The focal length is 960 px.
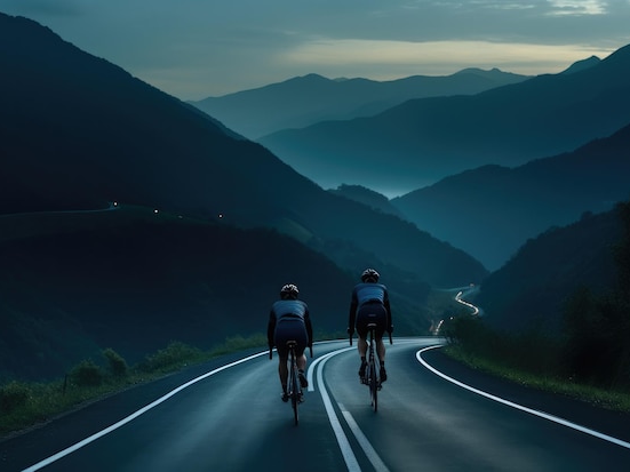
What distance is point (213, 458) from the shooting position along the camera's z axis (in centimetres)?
1160

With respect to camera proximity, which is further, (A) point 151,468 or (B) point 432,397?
(B) point 432,397

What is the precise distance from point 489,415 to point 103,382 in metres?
15.1

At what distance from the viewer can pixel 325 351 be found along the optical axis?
148 ft

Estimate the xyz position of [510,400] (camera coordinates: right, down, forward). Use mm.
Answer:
(3782, 3185, 18521)

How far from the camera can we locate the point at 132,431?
1470 centimetres

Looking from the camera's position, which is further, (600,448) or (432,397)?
(432,397)

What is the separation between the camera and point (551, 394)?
65.1 ft

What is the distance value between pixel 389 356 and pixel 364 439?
2659cm

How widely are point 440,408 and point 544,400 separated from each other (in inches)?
90.2

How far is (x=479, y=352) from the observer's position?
38880mm

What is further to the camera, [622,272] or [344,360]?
[344,360]

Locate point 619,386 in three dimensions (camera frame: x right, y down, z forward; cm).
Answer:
(799, 397, 2518)

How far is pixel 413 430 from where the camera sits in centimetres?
1416

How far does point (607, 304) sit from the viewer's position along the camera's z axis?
31771 millimetres

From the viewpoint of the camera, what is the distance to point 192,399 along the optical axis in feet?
67.1

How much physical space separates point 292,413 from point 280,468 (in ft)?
21.2

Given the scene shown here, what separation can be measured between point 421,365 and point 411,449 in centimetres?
2053

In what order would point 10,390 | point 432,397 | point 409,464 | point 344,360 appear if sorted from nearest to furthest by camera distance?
point 409,464, point 432,397, point 10,390, point 344,360

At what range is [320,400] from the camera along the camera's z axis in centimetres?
1978

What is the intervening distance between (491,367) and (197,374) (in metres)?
9.03

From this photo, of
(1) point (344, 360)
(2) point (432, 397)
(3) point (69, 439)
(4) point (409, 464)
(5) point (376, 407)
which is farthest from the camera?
(1) point (344, 360)

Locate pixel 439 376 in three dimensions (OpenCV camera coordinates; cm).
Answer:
(345, 390, 2653)
